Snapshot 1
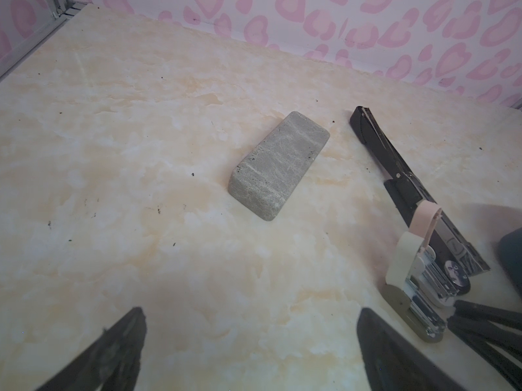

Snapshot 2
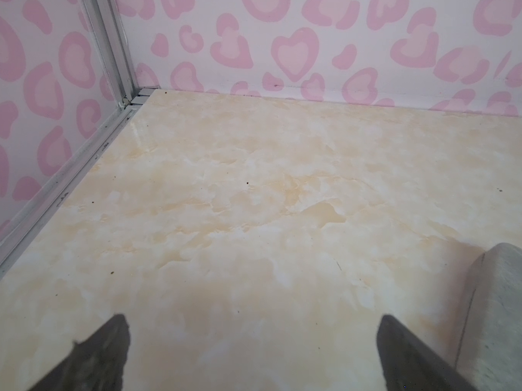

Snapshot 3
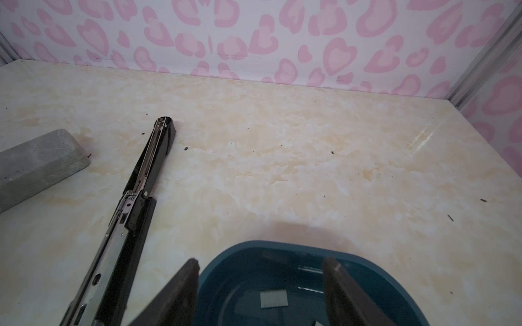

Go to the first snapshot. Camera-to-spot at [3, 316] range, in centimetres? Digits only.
15.3
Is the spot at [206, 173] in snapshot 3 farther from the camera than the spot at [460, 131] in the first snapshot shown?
No.
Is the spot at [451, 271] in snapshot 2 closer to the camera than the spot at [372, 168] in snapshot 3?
Yes.
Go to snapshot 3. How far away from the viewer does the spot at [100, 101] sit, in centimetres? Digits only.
38.5
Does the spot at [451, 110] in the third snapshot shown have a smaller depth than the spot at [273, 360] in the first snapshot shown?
No.
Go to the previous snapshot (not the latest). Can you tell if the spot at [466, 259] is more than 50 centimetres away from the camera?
No.
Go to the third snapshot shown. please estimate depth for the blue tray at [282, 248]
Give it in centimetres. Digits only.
14.7
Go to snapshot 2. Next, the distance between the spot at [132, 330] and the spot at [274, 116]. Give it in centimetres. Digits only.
30.0
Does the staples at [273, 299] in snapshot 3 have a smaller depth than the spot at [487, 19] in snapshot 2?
Yes.
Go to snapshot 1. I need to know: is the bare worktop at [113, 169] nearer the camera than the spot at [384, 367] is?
No.
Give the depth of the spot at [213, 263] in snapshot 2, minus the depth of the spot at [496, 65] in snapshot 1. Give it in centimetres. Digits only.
-37.5
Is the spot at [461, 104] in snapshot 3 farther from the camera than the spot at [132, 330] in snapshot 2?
Yes.
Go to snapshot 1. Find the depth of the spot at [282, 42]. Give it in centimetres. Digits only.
52.4
